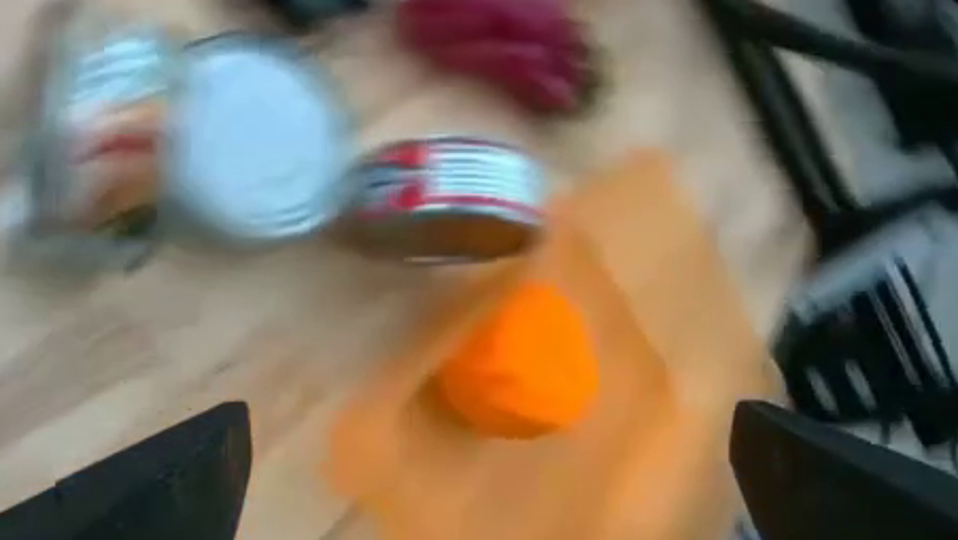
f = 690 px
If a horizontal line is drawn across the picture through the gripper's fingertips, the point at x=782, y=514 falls below it.
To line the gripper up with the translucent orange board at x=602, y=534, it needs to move 85 millimetres to the right.
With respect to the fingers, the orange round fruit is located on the right.
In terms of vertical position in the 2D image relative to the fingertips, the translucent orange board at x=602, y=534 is further down.
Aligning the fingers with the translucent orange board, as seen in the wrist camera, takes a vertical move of 203 millimetres down.
